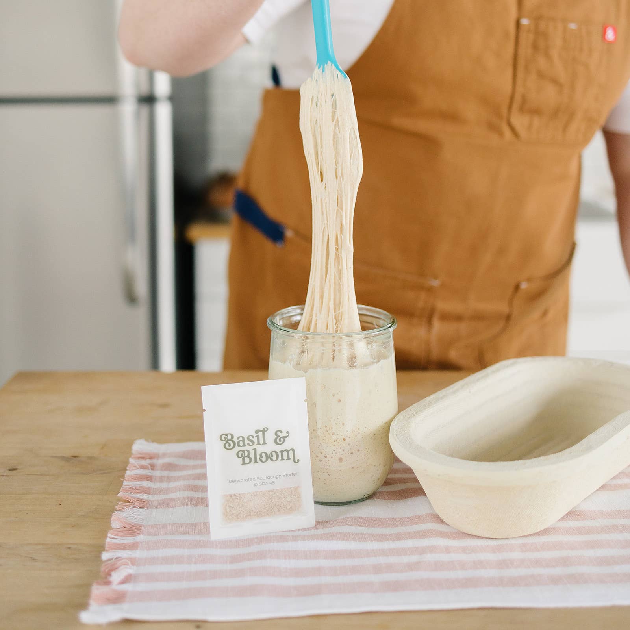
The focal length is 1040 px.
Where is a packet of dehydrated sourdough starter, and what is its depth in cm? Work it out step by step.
Position in the image: (258, 457)
Endpoints: (256, 382), (259, 533)
Apparent size = sqrt((259 - 256)**2 + (533 - 382)**2) = 151 px
Physical size ~ 11.3 cm
Depth = focal length * physical size / apparent size = 1040 * 11.3 / 151 = 77.8 cm
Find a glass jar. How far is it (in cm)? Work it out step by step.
Position in the image: (343, 400)
Endpoints: (303, 307), (362, 500)
Apparent size = sqrt((362 - 303)**2 + (500 - 307)**2) = 202 px
Physical size ~ 15.4 cm
Depth = focal length * physical size / apparent size = 1040 * 15.4 / 202 = 79.3 cm
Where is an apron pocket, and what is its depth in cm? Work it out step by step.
Position in the image: (559, 80)
Endpoints: (553, 141), (565, 20)
Apparent size = sqrt((565 - 553)**2 + (141 - 20)**2) = 122 px
Physical size ~ 13.0 cm
Depth = focal length * physical size / apparent size = 1040 * 13.0 / 122 = 110.8 cm
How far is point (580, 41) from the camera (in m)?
1.091
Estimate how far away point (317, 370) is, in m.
0.779
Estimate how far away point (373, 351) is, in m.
0.796
